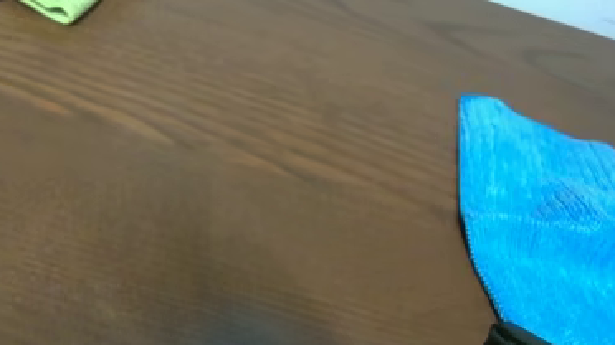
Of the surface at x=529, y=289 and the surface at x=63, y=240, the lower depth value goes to the surface at x=63, y=240.
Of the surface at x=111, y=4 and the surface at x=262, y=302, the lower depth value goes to the surface at x=262, y=302.
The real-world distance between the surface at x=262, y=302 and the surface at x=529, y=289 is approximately 6.4 inches.
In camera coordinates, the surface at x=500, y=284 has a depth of 12.7 inches.
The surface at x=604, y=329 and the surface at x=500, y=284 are 2.4 inches apart.
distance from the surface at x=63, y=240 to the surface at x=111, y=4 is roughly 8.5 inches
